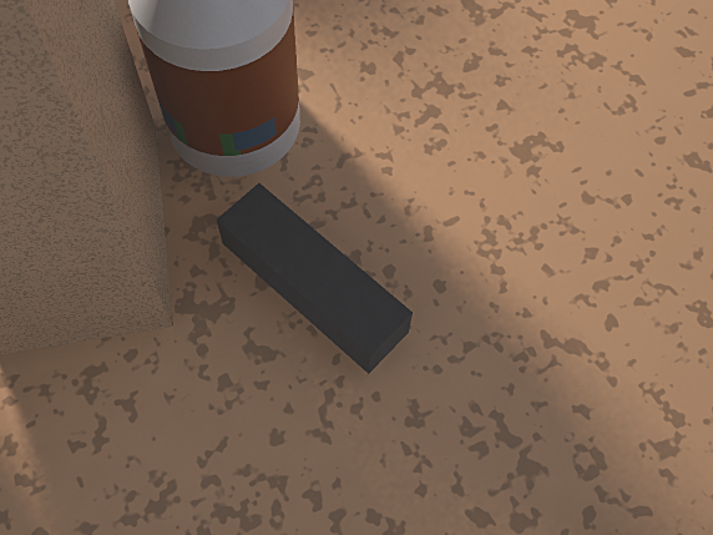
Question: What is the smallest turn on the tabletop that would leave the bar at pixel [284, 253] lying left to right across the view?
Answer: Approx. 43 degrees

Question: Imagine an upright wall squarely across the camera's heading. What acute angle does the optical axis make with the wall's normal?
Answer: Approx. 64 degrees

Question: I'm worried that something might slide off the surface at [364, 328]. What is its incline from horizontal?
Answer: Approx. 0 degrees

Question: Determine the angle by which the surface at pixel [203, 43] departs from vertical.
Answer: Approx. 30 degrees

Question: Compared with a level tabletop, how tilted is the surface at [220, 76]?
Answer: Approx. 90 degrees

